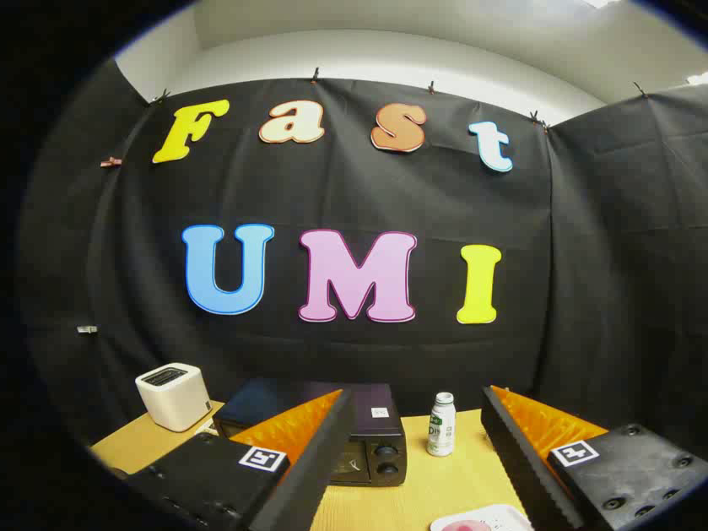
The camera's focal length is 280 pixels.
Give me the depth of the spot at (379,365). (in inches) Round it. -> 32
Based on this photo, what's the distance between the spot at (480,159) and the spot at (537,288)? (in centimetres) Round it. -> 65
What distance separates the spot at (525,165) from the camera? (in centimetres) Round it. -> 99
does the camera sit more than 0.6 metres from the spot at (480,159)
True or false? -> True.
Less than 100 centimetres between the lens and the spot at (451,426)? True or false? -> True.
